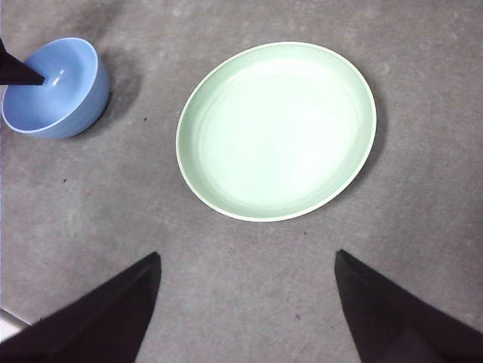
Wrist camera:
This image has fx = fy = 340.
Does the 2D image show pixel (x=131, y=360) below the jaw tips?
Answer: Yes.
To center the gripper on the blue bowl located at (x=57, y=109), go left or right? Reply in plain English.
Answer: Relative to the gripper, the blue bowl located at (x=57, y=109) is on the left.
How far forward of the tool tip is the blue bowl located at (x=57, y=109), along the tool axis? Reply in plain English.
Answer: Moving straight along its axis, the tool tip reaches the level of the blue bowl located at (x=57, y=109) after 34.7 cm.
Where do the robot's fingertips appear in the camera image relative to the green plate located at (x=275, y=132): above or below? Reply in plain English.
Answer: The robot's fingertips appear below the green plate located at (x=275, y=132) in the camera image.
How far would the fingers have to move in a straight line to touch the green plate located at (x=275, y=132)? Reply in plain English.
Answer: The separation between the fingertips and the green plate located at (x=275, y=132) measures 24.6 cm.
